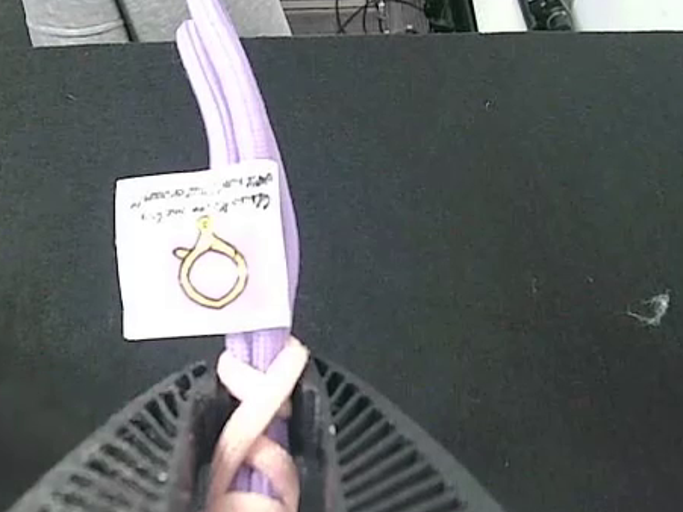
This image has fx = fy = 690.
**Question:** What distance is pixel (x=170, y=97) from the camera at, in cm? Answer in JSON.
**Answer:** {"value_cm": 39.0}

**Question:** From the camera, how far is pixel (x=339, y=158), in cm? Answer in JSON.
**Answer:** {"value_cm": 37.7}

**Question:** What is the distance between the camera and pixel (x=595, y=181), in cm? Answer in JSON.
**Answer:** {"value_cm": 37.2}

